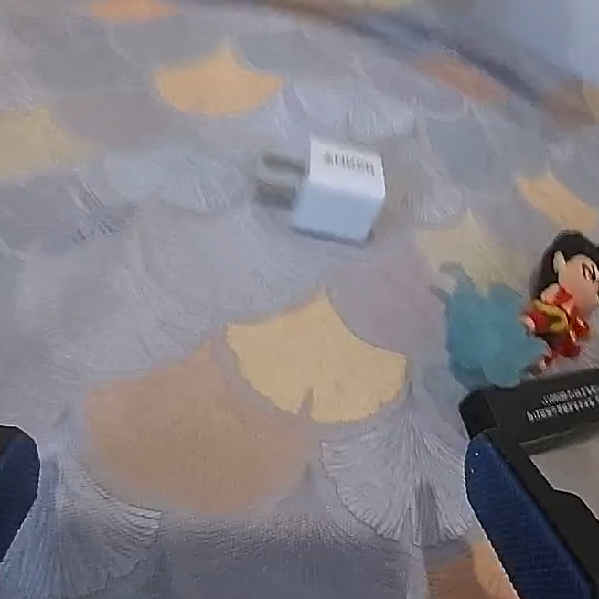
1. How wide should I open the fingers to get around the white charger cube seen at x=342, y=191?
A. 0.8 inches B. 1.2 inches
B. 1.2 inches
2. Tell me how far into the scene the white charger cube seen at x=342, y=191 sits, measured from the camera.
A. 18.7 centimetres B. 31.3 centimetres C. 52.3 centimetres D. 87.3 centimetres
A. 18.7 centimetres
